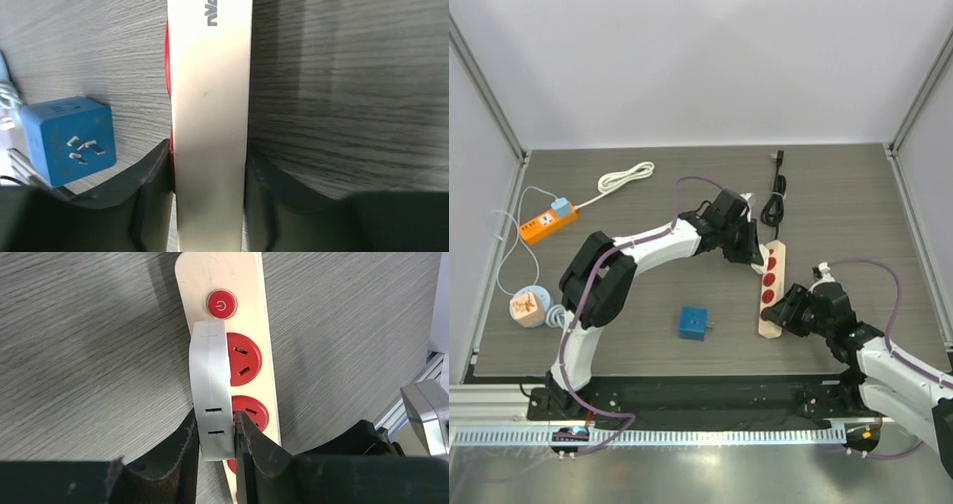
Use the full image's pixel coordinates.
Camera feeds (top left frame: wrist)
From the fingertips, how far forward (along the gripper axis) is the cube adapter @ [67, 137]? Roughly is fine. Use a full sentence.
Depth-wise, along the approach, the cube adapter @ [67, 137] lies in front of the fingers by 5 centimetres.

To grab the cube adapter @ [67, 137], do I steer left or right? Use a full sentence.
The cube adapter @ [67, 137] is positioned to the gripper's left.

